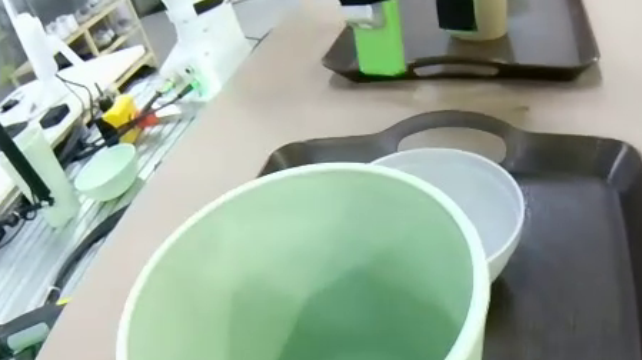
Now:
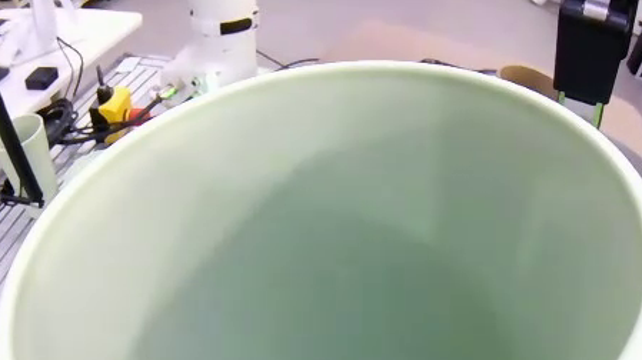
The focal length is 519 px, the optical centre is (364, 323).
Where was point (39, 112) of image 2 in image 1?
[56, 144]
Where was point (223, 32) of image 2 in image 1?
[198, 12]
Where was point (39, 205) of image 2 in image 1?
[48, 202]
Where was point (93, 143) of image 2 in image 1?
[105, 148]
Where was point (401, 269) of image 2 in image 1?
out of view
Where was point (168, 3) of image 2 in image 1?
hidden
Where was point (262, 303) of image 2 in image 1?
out of view
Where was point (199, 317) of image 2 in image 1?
out of view
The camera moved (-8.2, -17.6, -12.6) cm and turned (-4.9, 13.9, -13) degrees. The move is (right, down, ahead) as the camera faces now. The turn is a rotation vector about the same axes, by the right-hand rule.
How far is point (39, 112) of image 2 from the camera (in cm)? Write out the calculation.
Same point in image 1: (56, 144)
Lens distortion: too large to triangulate
Depth ≈ 80.0 cm
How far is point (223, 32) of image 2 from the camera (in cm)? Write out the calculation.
Same point in image 1: (198, 12)
Lens distortion: too large to triangulate
Depth ≈ 74.8 cm
